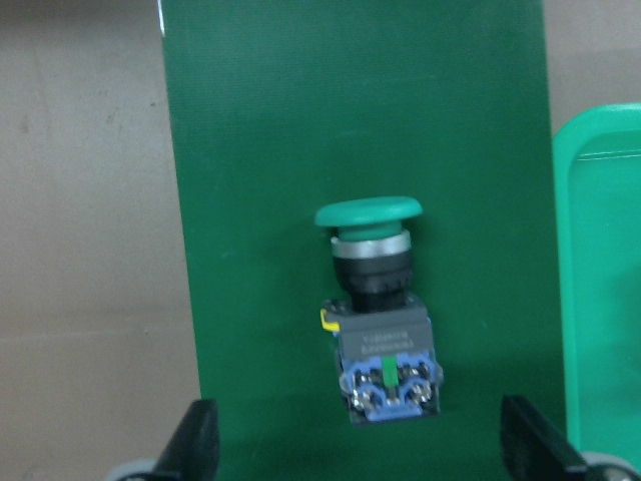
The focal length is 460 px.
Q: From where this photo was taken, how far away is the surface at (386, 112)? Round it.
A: About 18 cm
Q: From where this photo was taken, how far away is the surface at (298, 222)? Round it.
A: About 18 cm
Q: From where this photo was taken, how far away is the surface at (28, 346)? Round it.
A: About 25 cm
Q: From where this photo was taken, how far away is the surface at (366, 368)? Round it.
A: About 15 cm
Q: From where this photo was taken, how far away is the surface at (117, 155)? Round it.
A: About 25 cm
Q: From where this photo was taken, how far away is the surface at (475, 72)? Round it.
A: About 18 cm
